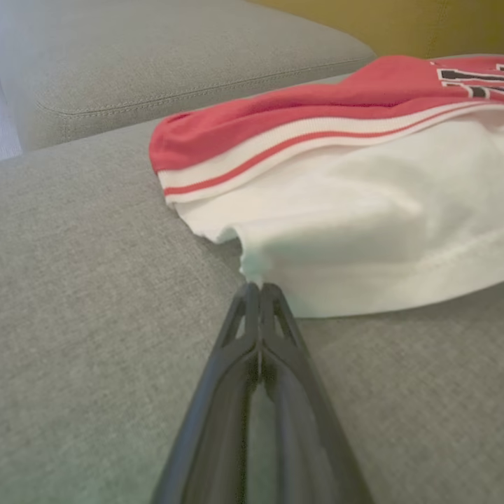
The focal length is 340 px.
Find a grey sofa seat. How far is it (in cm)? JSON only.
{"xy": [22, 291], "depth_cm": 11.7}
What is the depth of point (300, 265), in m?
0.107
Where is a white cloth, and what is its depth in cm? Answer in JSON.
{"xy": [386, 226], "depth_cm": 10.6}
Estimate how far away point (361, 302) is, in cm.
11.1
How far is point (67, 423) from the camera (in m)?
0.086
